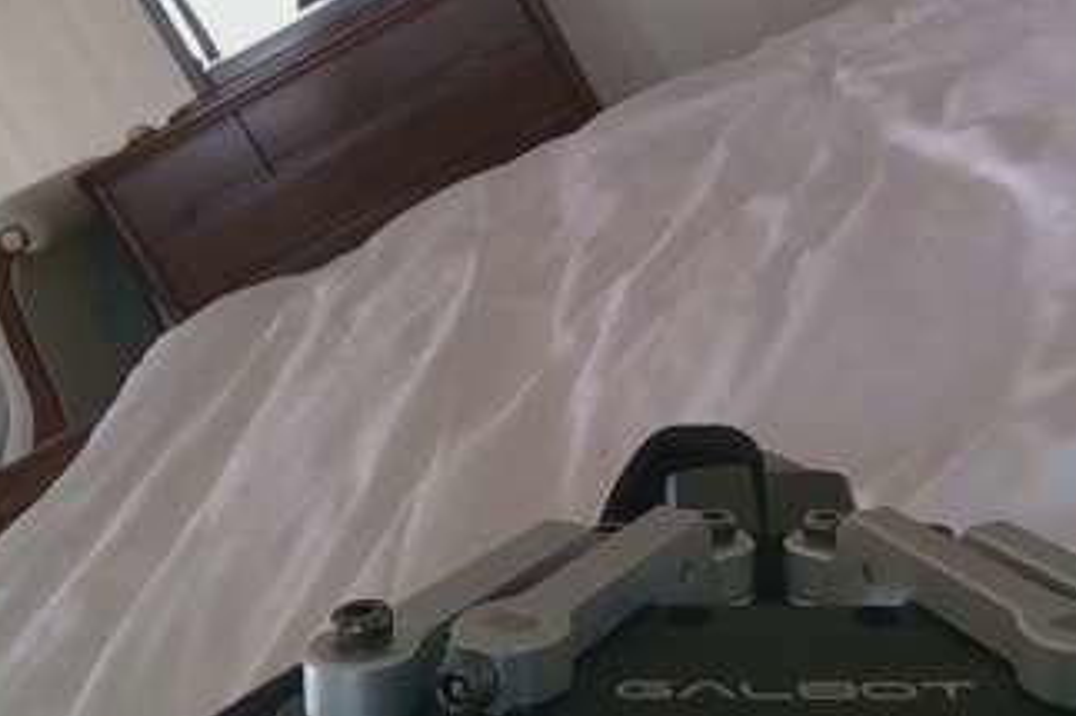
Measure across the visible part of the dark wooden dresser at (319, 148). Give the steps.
Real size ≈ 111.1 cm
Opposite edges: (131, 250), (550, 23)
Size in pixels = √((550 - 131)² + (250 - 23)²) = 477 px
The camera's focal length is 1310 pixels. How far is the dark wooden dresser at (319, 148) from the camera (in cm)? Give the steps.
Distance from the camera = focal length × real size / size in pixels = 1310 × 111.1 / 477 = 305.1 cm
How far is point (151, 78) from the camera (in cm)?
342.4
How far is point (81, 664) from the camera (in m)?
0.729
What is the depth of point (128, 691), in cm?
66.3
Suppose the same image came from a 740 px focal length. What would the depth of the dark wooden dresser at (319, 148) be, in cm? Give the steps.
Distance from the camera = focal length × real size / size in pixels = 740 × 111.1 / 477 = 172.4 cm
